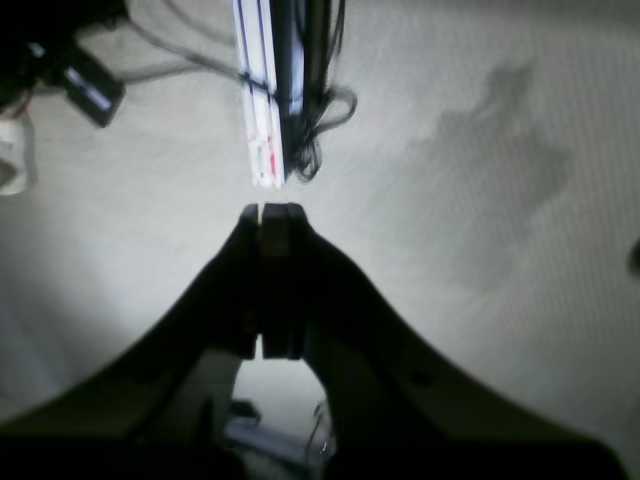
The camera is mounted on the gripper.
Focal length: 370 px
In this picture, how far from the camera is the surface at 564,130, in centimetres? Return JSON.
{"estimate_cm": 23.1}
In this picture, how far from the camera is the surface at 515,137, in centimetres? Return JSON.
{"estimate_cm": 23.7}
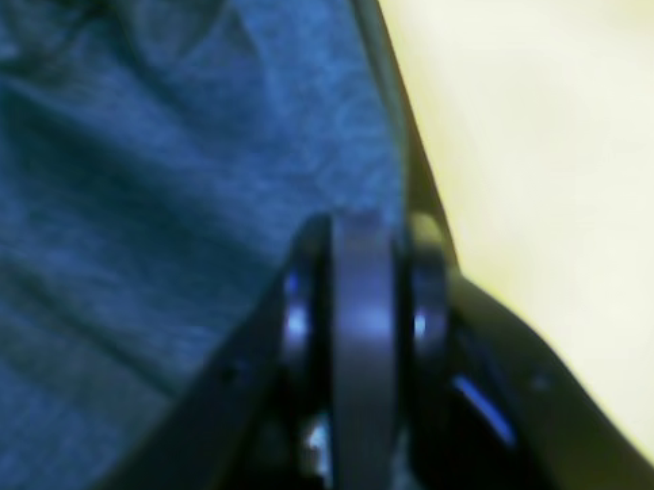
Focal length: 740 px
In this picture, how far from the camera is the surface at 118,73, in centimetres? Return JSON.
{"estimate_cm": 16.2}
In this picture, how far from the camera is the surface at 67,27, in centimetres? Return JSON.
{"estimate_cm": 16.6}
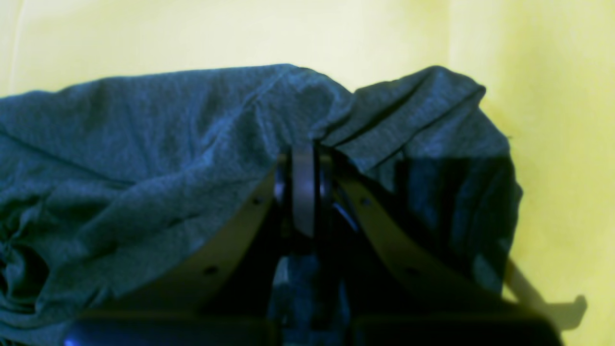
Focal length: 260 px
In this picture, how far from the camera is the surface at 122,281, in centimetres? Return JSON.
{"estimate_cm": 12.9}
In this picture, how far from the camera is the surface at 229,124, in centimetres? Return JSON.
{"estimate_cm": 11.6}
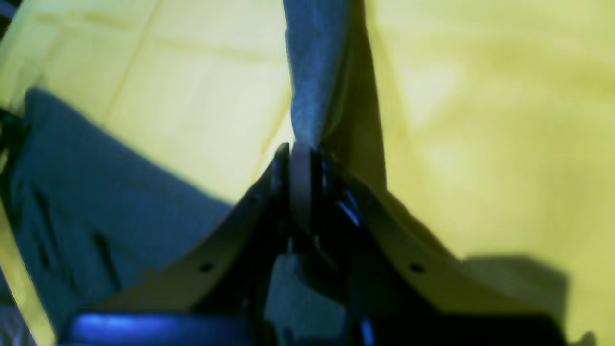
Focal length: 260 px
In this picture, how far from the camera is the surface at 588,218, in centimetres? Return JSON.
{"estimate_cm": 13.0}
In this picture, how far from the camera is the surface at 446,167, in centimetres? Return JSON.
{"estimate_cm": 15.7}
